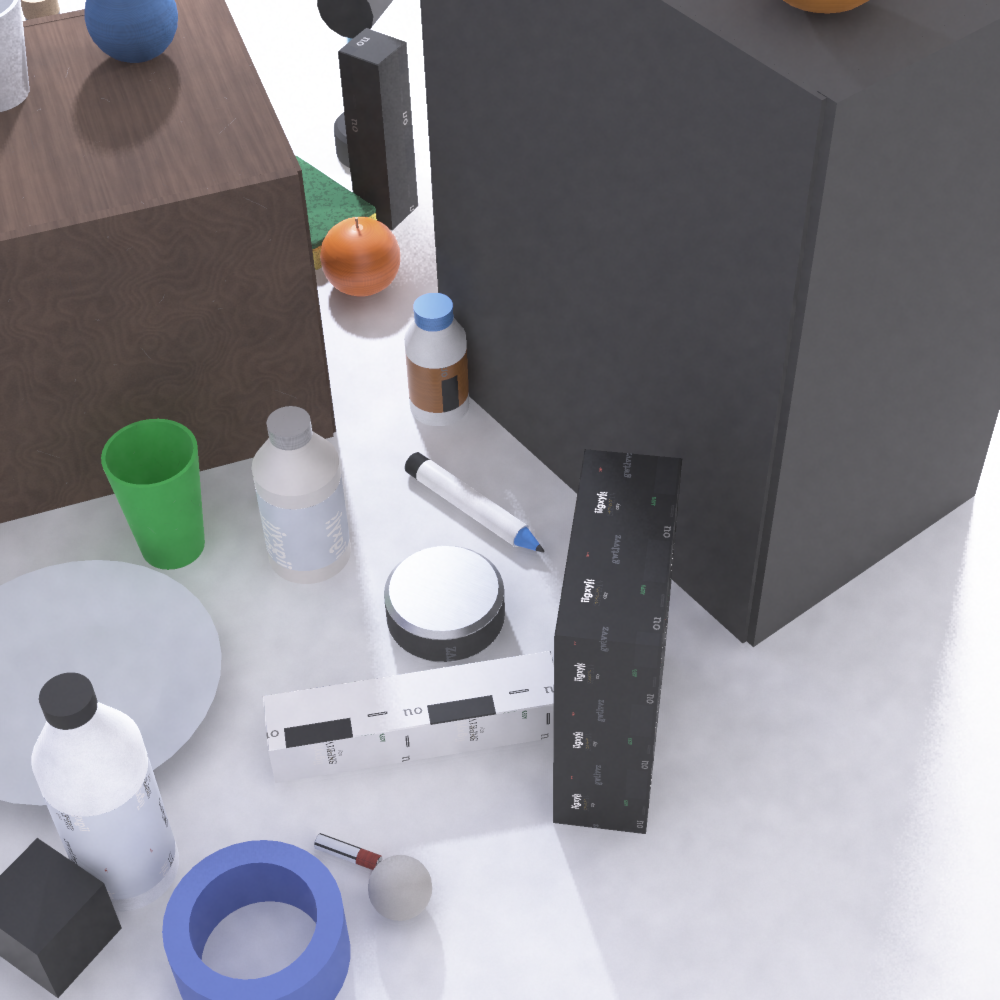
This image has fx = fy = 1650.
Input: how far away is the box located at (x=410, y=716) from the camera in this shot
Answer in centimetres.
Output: 108.6 cm
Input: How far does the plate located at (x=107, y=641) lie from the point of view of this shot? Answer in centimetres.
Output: 117.8 cm
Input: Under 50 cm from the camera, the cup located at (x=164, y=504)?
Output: No
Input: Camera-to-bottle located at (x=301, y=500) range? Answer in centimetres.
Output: 114.8 cm
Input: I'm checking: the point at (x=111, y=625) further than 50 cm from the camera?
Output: Yes
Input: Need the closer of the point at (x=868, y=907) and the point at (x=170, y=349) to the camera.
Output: The point at (x=868, y=907)
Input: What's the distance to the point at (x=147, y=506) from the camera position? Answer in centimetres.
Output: 116.3 cm
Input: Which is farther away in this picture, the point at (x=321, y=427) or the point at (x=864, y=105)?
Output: The point at (x=321, y=427)
